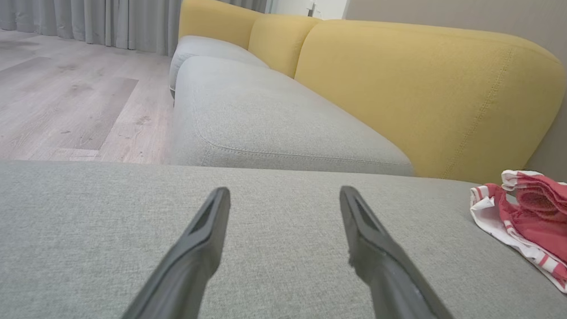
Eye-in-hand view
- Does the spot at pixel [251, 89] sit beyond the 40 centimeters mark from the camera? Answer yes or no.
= Yes.
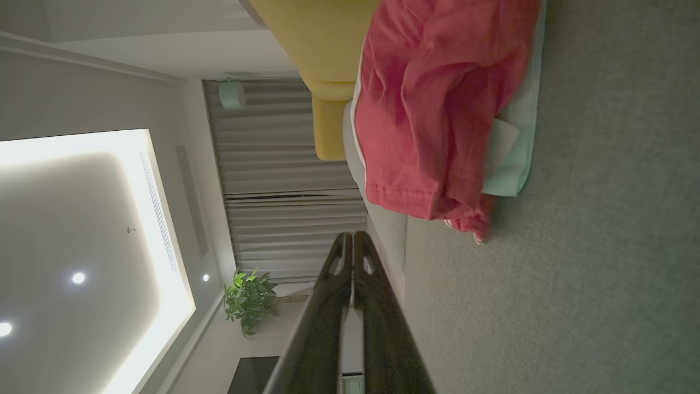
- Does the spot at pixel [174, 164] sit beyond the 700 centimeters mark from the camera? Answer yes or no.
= No.
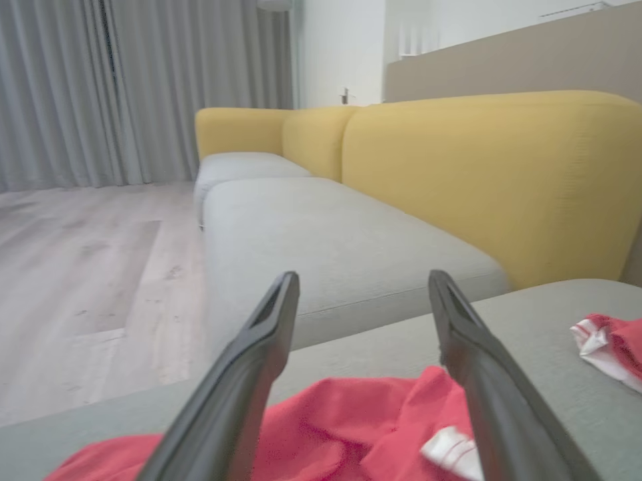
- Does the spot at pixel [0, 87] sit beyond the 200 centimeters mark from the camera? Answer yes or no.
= Yes.
